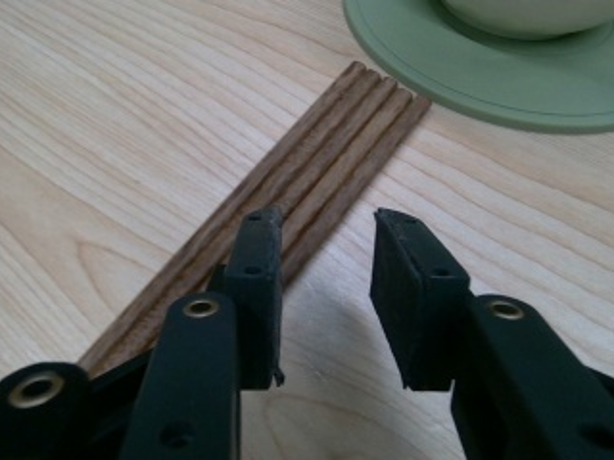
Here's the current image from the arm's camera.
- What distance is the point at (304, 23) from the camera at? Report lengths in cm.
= 19
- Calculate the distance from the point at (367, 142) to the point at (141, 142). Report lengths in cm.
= 8
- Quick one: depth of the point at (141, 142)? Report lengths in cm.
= 15
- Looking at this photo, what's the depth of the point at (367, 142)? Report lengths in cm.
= 14
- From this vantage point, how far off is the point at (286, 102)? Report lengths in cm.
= 16
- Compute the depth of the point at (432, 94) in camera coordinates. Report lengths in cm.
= 16
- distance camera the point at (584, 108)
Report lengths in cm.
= 16
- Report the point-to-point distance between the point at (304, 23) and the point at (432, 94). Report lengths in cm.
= 7
